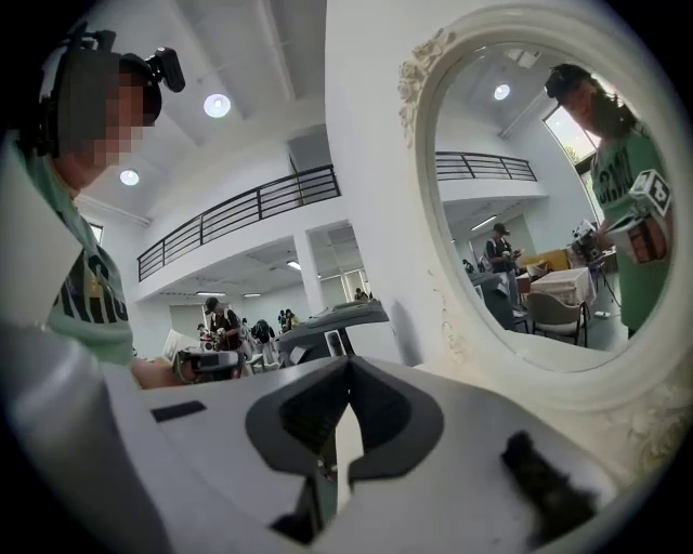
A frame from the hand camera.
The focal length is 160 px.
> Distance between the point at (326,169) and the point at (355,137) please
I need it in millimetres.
Approximately 2656 millimetres.
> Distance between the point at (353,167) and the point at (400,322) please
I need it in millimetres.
Approximately 1333 millimetres.
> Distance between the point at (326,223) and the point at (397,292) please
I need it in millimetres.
Approximately 2079 millimetres.
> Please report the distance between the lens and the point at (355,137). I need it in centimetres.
Looks like 84.3 centimetres.
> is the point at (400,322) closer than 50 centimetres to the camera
no
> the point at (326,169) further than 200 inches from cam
no
